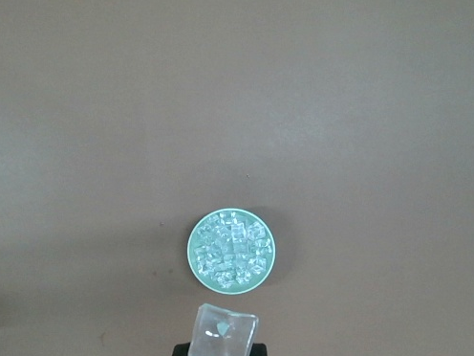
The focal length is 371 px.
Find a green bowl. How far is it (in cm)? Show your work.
Pixel: (192, 249)
Opposite edges: (187, 251), (275, 251)
Span in the image = 275 - 187 = 88 px
Physical span ~ 13.6 cm
Depth = focal length * physical span / span in the image = 371 * 13.6 / 88 = 57.3 cm
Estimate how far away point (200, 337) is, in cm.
16.4
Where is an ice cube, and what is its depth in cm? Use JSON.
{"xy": [223, 335], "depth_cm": 16.6}
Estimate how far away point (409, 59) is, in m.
0.568
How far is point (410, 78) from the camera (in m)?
0.572
